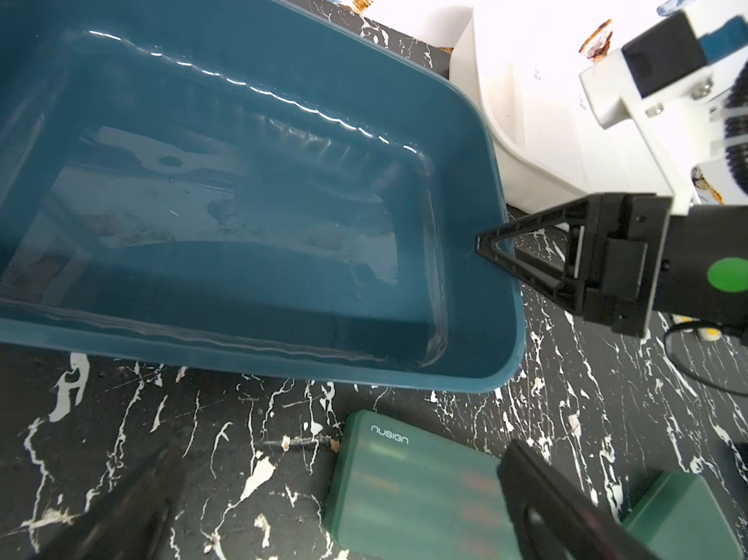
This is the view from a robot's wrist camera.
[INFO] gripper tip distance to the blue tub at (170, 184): 8.3 inches.
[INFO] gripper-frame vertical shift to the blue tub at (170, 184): Up 1.3 inches.
